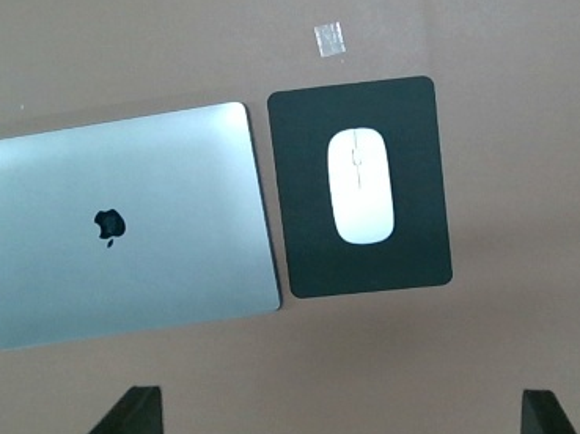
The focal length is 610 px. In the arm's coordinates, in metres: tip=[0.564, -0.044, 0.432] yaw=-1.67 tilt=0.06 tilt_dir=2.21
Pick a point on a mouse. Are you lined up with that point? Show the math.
Mouse: at (357, 151)
Going straight down, the gripper lands at: (391, 180)
Offset right in the picture: about -0.032 m
Offset up in the picture: about 0.028 m
Picture right, in the arm's axes = (cos(yaw), sin(yaw)) = (cos(-1.67), sin(-1.67)) = (-0.099, -0.995)
Picture up, in the arm's axes = (-sin(yaw), cos(yaw)) = (0.995, -0.099)
Move = offset right * picture right + offset up * picture up = -0.032 * (-0.099, -0.995) + 0.028 * (0.995, -0.099) = (0.031, 0.029) m
Goal = tip + move = (0.564, -0.044) + (0.031, 0.029) = (0.595, -0.015) m
Length of the move = sqrt(0.031^2 + 0.029^2) = 0.042 m
Lined up (within 0.02 m)? 0.042 >= 0.02, so no
